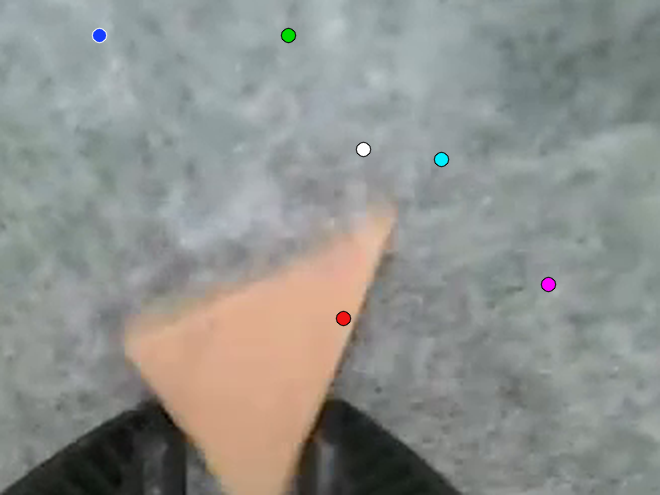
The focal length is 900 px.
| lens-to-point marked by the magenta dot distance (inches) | 4.6 |
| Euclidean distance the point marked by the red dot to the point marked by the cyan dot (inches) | 0.9 |
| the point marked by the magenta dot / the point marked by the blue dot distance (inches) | 2.5 |
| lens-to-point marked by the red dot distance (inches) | 4.4 |
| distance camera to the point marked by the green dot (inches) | 4.0 |
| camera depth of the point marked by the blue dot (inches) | 3.9 |
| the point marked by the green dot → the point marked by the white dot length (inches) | 0.6 |
